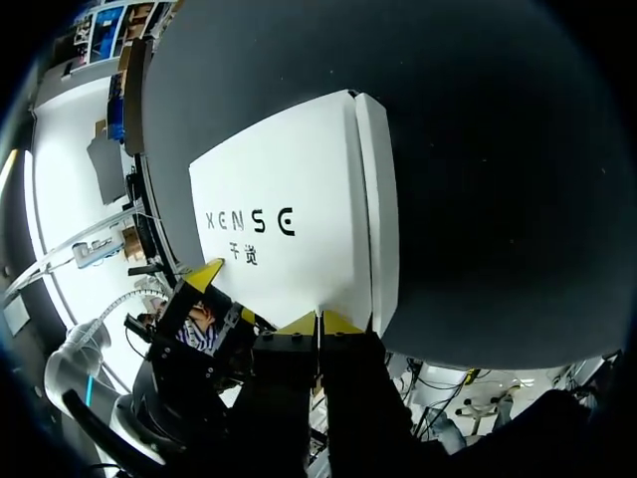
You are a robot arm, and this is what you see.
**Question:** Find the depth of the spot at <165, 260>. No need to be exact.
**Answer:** From the lens, the spot at <165, 260> is about 41 inches away.

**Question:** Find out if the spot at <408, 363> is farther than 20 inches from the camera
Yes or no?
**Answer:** yes

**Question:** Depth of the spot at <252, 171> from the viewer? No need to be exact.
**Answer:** In this image, the depth of the spot at <252, 171> is roughly 4 inches.

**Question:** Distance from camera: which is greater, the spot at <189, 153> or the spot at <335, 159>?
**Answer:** Of the spot at <189, 153> and the spot at <335, 159>, the one sitting further away is the spot at <189, 153>.

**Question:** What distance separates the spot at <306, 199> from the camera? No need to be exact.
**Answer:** The distance between the lens and the spot at <306, 199> is 4 inches.

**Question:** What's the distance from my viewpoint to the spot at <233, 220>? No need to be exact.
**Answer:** From the lens, the spot at <233, 220> is about 5 inches away.

